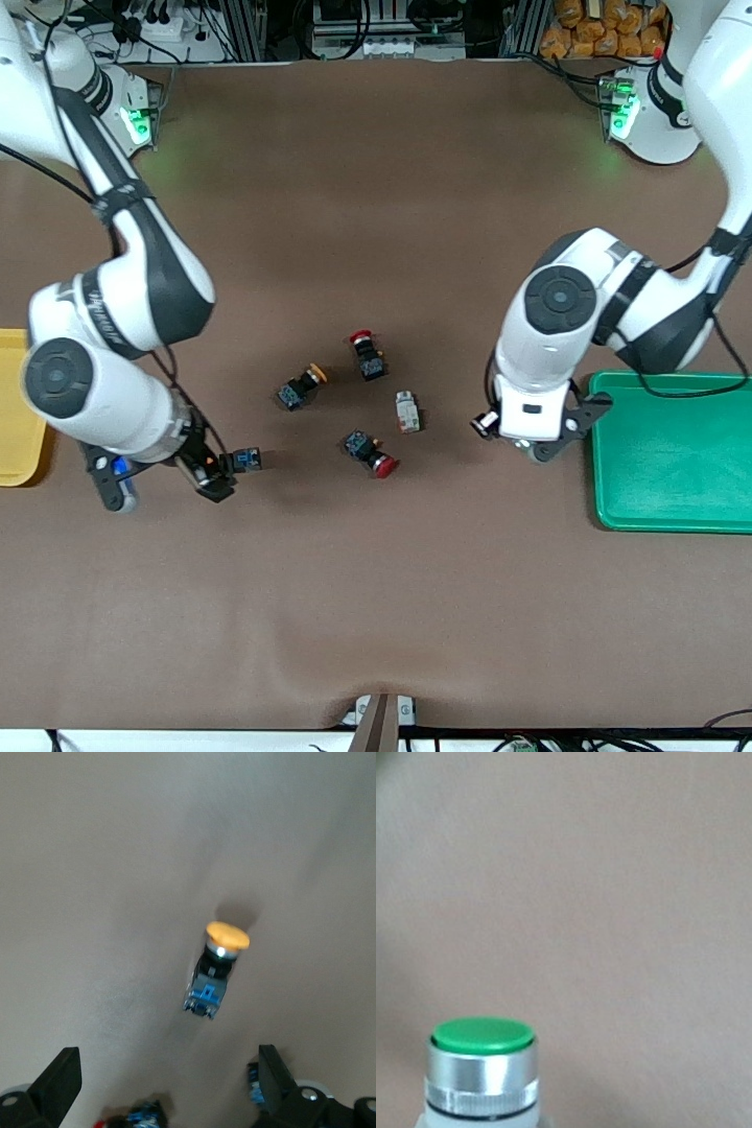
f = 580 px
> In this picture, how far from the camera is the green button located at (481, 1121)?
About 12.5 centimeters.
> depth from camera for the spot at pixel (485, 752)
Somewhere near 25.7 centimeters.
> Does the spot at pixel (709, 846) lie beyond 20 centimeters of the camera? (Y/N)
Y
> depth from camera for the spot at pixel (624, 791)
26.2 centimeters, roughly.
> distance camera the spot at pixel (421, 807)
25.4 centimeters from the camera.
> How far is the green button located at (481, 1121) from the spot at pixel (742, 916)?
About 17.9 centimeters apart.
